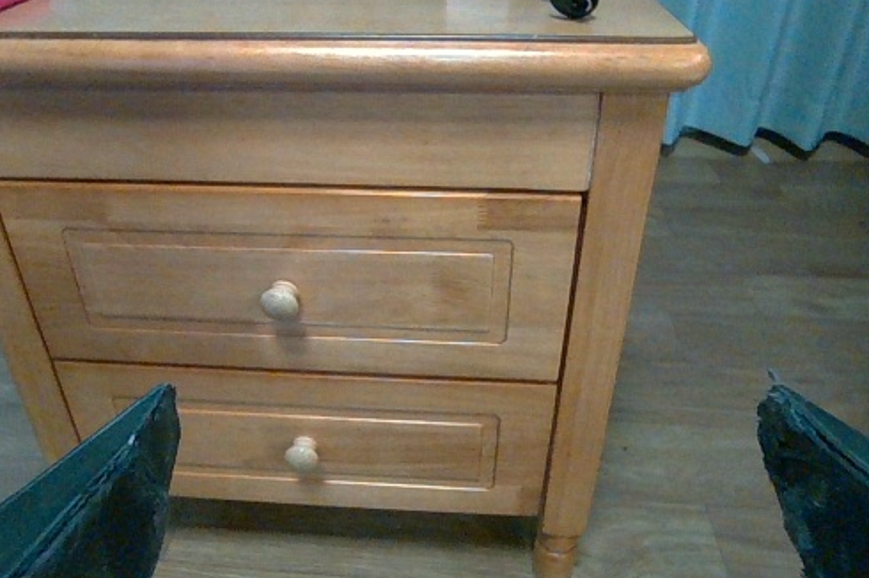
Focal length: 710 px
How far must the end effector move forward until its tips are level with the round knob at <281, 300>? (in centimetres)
Approx. 29.5 centimetres.
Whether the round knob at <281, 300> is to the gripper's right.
no
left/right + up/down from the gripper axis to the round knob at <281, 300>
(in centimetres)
8.3 centimetres left, 18.6 centimetres down.
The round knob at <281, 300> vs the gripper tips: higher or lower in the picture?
Higher.
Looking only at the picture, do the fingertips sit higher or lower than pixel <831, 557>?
Higher.
